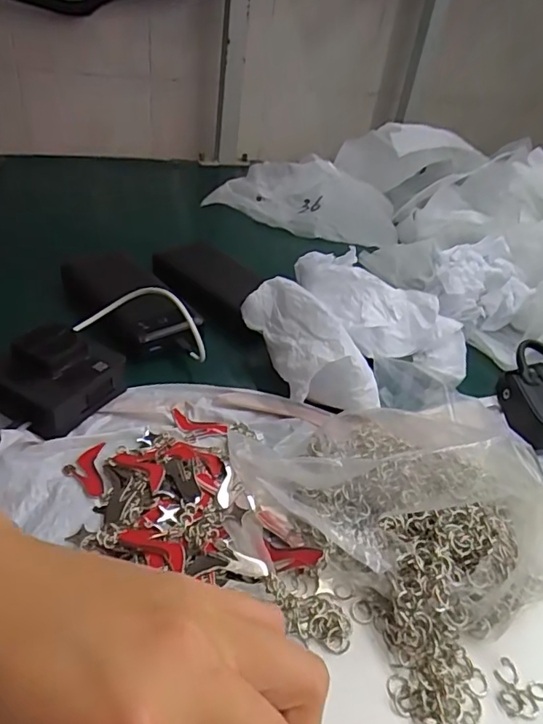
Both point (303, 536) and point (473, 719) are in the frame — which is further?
point (303, 536)

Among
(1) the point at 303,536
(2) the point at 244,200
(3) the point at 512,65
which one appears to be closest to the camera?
(1) the point at 303,536

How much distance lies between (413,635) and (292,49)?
893 mm

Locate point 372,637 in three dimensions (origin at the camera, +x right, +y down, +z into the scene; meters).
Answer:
(0.056, 0.152, 0.293)

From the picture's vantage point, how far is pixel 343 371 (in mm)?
389

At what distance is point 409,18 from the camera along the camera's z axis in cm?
93.9

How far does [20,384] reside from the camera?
376mm

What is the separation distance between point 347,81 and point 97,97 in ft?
1.50

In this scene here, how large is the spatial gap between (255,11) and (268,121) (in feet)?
0.57

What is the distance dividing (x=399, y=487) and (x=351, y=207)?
0.47m

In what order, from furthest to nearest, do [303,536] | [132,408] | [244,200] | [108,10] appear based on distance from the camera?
[108,10] → [244,200] → [132,408] → [303,536]

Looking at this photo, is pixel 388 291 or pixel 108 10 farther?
pixel 108 10

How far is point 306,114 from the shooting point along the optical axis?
99.2 centimetres

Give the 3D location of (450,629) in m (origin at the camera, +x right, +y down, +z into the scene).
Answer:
(0.098, 0.146, 0.290)

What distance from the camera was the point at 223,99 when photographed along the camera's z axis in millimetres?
818

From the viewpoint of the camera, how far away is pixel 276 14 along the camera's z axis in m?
0.82

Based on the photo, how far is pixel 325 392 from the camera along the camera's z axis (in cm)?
41.0

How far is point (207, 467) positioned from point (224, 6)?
0.70 metres

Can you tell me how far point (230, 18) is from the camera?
760mm

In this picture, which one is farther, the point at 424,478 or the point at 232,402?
the point at 232,402

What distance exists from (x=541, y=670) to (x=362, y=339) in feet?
0.86

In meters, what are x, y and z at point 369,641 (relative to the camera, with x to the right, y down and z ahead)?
(0.054, 0.153, 0.291)

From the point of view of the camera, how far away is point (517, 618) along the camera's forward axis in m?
0.31
